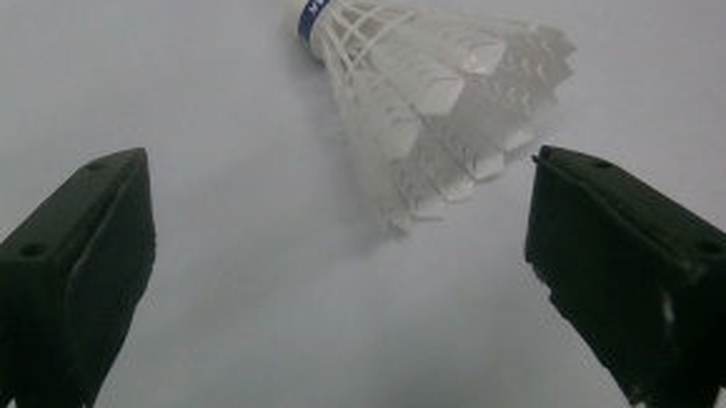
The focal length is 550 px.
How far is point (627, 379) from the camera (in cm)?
7.5
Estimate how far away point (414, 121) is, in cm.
11.6
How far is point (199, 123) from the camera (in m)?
0.164
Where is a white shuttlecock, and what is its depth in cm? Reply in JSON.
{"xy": [421, 98], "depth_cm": 11.6}
